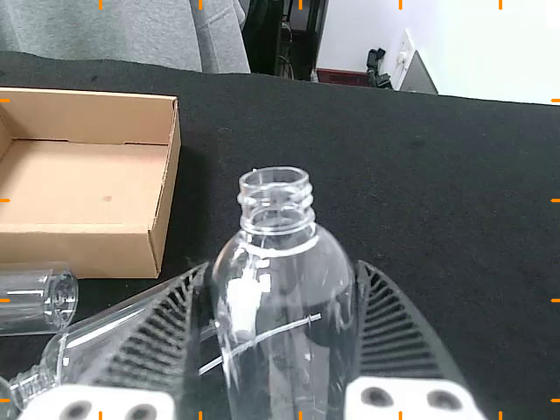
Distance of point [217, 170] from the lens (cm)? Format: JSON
{"answer_cm": 34.5}
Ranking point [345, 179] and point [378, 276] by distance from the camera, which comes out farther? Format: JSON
{"answer": "point [345, 179]"}
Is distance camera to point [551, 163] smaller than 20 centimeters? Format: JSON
{"answer": false}
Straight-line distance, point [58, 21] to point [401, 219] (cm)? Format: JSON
{"answer_cm": 46.4}
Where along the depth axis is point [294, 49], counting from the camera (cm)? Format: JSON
{"answer_cm": 134.4}
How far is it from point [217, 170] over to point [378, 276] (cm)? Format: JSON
{"answer_cm": 25.0}
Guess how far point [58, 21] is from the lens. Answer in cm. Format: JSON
{"answer_cm": 48.4}
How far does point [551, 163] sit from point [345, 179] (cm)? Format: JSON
{"answer_cm": 20.5}
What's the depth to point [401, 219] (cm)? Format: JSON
{"answer_cm": 32.0}
